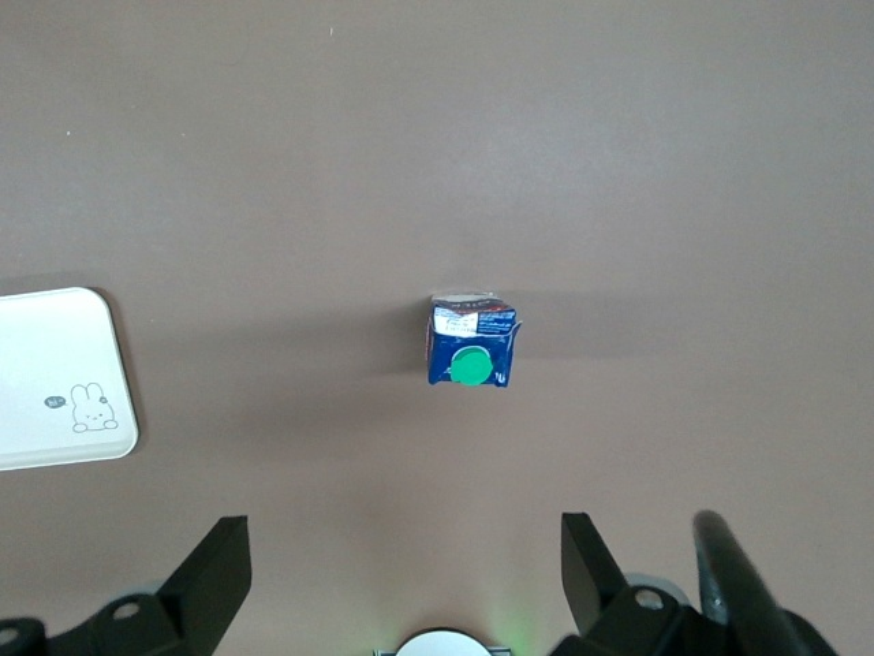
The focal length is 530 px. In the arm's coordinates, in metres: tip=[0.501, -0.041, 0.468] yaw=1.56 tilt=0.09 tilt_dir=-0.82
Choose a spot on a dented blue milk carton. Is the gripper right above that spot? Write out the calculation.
Dented blue milk carton: at (471, 327)
Going straight down, the gripper lands at: (445, 345)
Gap right in the picture ≈ 0.021 m
Gap up in the picture ≈ 0.014 m
Picture right, in the arm's axes = (cos(yaw), sin(yaw)) = (cos(1.56), sin(1.56)) = (0.011, 1.000)
Picture up, in the arm's axes = (-sin(yaw), cos(yaw)) = (-1.000, 0.011)
Move = gap right × picture right + gap up × picture up = 0.021 × (0.011, 1.000) + 0.014 × (-1.000, 0.011) = (-0.014, 0.021) m
New position = tip + move = (0.501, -0.041) + (-0.014, 0.021) = (0.487, -0.020) m
Distance to move = √((-0.014)² + 0.021²) = 0.025 m
Lined up (within 0.02 m)? 0.025 ≥ 0.02, so no
